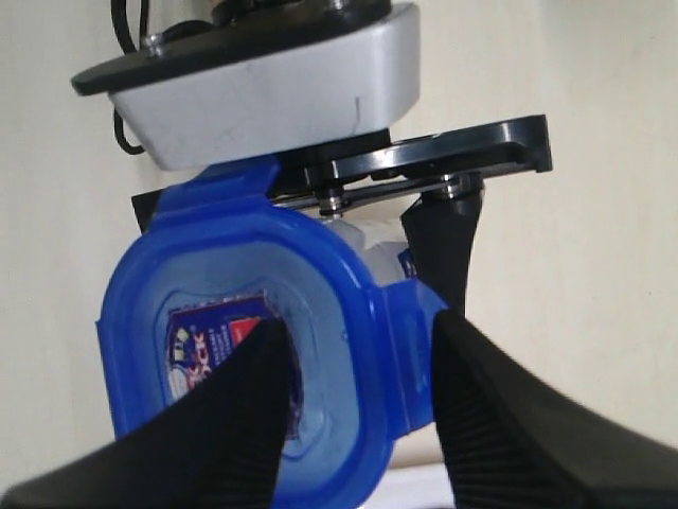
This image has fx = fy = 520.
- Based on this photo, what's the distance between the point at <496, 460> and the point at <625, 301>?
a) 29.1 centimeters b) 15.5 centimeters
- a)
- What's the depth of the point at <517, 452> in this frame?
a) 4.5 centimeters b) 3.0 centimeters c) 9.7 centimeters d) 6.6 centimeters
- d)
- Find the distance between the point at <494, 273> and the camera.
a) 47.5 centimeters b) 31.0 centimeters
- b)
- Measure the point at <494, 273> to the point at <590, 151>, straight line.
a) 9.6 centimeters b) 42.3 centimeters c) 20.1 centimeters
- a)
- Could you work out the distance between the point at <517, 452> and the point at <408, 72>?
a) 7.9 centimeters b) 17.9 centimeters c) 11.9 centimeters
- a)
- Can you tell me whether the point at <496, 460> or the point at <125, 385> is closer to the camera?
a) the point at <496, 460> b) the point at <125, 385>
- a)
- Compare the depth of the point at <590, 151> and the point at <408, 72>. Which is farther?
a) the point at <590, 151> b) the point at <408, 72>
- a)
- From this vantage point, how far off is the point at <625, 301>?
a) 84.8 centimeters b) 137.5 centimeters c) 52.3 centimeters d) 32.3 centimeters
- d)
